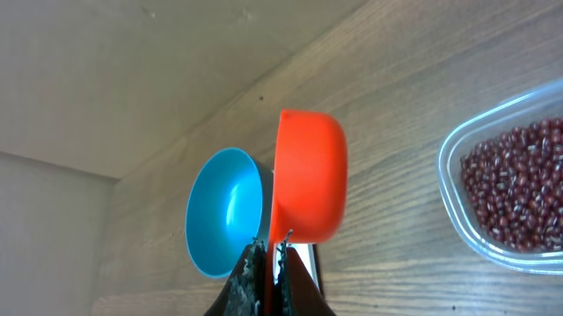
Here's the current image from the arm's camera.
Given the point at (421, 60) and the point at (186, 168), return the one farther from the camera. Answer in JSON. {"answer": "point at (186, 168)"}
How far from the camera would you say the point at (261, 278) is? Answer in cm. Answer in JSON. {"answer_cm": 7.2}
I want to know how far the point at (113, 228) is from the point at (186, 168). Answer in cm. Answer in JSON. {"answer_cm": 43.4}
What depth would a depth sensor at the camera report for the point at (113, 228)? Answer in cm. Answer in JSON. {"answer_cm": 90.5}
